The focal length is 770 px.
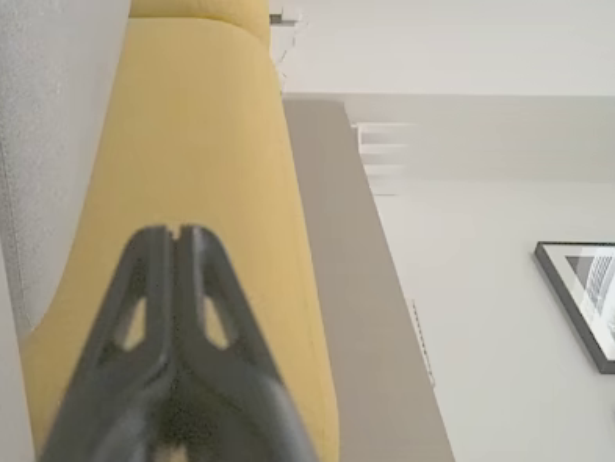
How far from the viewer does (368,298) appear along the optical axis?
1453 mm

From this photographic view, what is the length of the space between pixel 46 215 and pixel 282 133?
0.711 metres

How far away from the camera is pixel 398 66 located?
2.260m

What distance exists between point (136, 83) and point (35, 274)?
707 mm

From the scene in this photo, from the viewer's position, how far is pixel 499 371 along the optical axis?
1678 mm

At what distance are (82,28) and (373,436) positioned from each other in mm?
742

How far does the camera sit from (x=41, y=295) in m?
0.769

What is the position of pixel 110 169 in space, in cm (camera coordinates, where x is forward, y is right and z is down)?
(112.5, -29.7, -9.2)

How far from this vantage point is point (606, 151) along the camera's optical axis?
89.22 inches

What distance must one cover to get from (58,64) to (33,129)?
0.265 ft

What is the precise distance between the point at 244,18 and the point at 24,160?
118.9 centimetres

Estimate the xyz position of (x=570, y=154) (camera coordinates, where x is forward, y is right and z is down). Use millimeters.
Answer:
(2266, 717, -218)

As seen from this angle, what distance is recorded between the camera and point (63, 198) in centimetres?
77.2

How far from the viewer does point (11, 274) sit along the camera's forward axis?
2.271 ft

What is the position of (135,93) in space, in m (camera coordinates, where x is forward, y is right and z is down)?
(1.327, -0.305, -0.246)

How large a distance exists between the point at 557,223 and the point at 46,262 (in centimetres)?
165.4

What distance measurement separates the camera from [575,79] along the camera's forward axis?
7.435ft

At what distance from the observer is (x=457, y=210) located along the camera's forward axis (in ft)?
7.047
